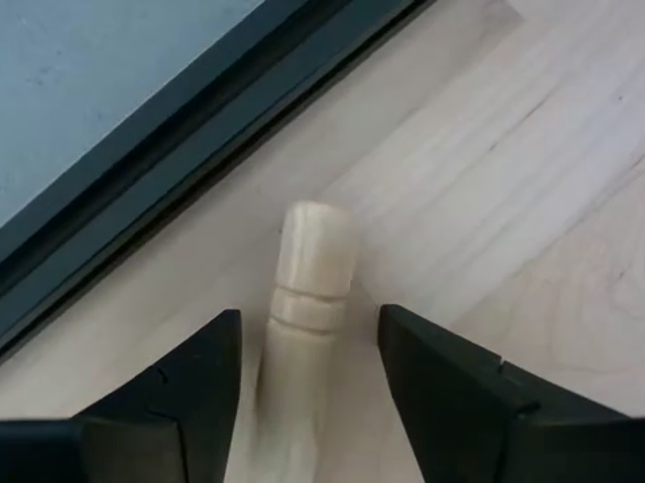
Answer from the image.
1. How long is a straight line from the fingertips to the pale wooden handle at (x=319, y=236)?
The separation between the fingertips and the pale wooden handle at (x=319, y=236) measures 1.0 in.
